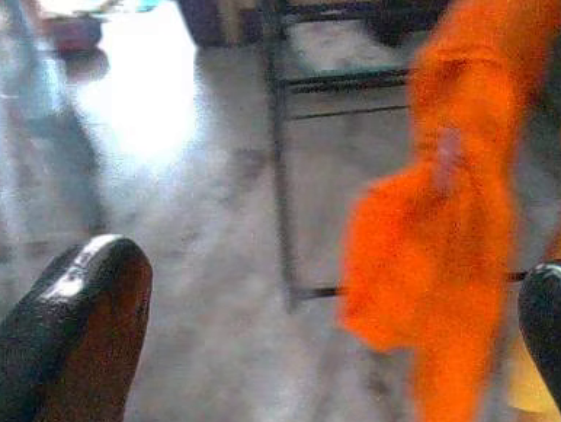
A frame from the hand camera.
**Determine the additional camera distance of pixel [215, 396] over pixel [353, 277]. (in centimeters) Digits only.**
52.8

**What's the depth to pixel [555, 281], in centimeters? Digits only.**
8.9

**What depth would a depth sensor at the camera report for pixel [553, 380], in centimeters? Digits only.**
9.1

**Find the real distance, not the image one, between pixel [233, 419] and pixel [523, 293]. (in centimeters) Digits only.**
85.2

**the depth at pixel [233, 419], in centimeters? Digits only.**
88.8

